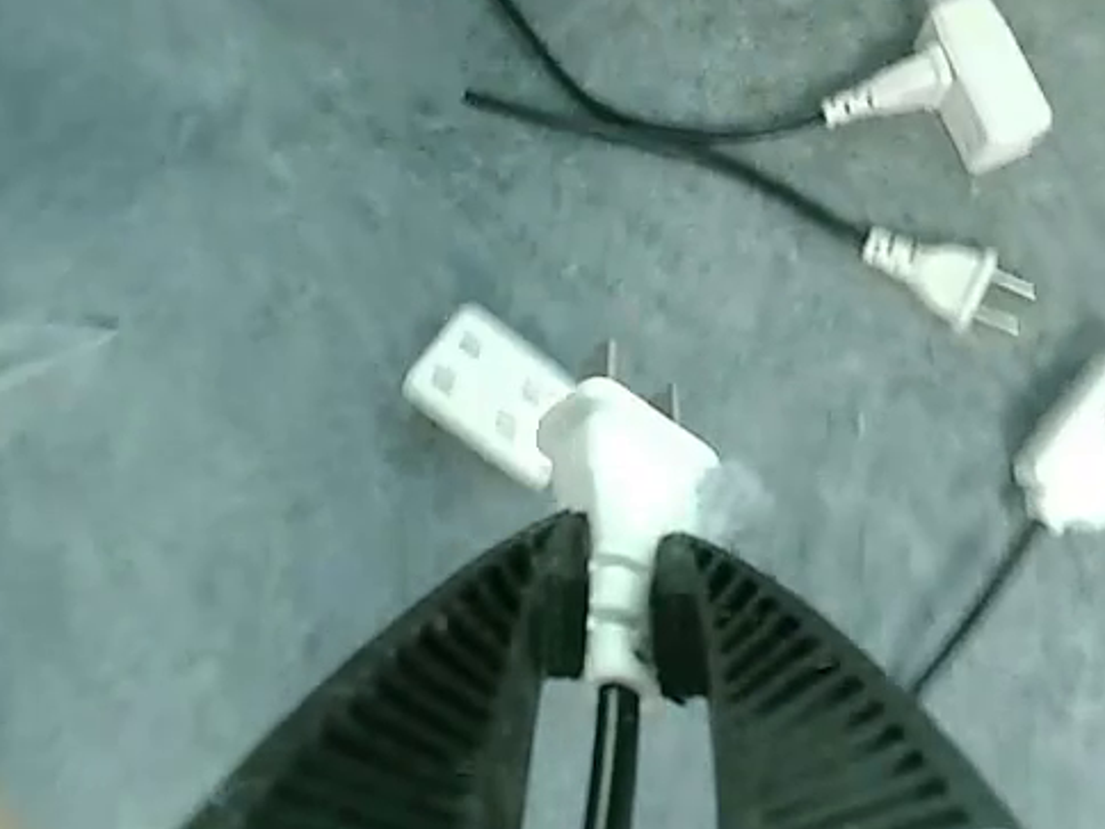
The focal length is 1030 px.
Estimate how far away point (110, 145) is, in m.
0.307
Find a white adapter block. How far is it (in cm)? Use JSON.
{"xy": [980, 83], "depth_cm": 30.3}
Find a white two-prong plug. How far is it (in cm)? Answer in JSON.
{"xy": [624, 460], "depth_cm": 14.1}
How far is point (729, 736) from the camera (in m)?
0.093
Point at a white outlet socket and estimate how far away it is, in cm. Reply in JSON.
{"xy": [466, 387], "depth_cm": 28.2}
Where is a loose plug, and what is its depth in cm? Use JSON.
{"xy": [941, 277], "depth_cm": 31.0}
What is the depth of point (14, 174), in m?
0.303
